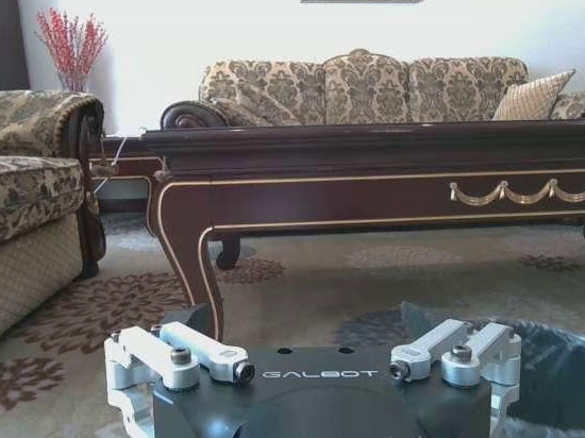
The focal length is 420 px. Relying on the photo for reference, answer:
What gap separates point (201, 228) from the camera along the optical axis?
0.86m

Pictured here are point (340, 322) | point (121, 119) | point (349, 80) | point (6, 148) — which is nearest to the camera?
point (340, 322)

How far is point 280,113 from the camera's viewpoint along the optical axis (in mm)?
2093

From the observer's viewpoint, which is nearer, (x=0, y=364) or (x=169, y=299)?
(x=0, y=364)

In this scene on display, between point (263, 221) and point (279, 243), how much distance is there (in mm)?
1076

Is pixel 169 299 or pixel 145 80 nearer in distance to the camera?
pixel 169 299

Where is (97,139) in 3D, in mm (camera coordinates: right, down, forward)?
(-731, -297, 1547)

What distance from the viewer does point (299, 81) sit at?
2.53 m

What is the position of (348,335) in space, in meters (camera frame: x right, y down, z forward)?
(0.139, 0.290, 1.049)

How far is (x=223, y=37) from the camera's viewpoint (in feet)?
8.94

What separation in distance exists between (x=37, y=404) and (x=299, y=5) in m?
2.67

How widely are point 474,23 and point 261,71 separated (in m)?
1.52

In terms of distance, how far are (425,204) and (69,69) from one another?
8.097 ft

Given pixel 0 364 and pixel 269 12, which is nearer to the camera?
pixel 0 364

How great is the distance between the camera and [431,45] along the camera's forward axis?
2.84 metres

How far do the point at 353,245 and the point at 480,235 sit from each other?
631 mm

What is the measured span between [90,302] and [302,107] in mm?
1694

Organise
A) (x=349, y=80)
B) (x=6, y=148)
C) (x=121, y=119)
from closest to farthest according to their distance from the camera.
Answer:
(x=6, y=148) → (x=349, y=80) → (x=121, y=119)

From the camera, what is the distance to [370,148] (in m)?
0.84

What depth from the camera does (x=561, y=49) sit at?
2.89 m

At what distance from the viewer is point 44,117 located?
1.29 meters

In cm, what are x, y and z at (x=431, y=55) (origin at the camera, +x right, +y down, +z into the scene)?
(94.5, -111.3, 284.9)

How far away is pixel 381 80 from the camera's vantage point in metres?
2.57
